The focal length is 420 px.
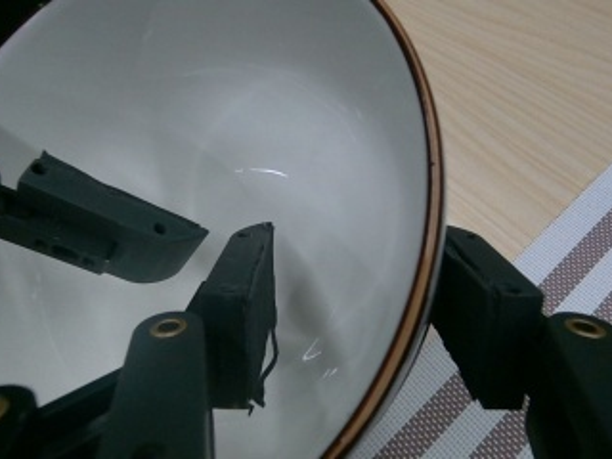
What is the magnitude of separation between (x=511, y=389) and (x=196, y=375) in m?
0.053

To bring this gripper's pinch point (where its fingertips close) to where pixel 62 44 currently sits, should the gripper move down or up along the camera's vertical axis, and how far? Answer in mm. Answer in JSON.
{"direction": "up", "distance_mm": 57}

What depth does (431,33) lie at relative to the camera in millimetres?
279

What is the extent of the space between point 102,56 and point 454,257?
112 millimetres

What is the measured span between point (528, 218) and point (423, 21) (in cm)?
16.6

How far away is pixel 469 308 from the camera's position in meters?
0.075

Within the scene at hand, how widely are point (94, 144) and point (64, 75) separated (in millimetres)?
23

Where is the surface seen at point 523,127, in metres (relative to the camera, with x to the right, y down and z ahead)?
(0.123, -0.058, 0.231)

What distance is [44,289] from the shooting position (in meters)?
0.133

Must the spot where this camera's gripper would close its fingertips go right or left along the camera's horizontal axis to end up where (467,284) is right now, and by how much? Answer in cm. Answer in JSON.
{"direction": "right", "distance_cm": 1.8}

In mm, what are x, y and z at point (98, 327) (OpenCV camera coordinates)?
(-74, 35, 150)

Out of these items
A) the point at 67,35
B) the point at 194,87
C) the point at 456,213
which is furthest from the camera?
the point at 456,213

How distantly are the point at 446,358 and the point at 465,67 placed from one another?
0.184 meters

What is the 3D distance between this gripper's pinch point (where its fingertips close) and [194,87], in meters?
0.075

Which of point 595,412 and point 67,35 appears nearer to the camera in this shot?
point 595,412

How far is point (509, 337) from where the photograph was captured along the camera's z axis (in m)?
0.068

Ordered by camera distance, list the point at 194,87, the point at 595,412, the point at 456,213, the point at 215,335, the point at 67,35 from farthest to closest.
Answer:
the point at 456,213
the point at 194,87
the point at 67,35
the point at 215,335
the point at 595,412

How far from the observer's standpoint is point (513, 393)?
71mm

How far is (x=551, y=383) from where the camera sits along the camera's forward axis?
0.197 feet

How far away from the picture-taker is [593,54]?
25.8 cm

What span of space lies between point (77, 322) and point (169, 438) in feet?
0.377

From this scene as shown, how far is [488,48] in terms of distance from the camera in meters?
0.267

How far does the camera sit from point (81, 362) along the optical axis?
141mm

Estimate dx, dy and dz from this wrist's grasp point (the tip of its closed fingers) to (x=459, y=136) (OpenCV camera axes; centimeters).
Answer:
(7.4, -5.8, 11.8)

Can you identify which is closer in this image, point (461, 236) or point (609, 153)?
point (461, 236)

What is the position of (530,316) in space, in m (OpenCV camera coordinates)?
(0.037, 0.014, 0.067)
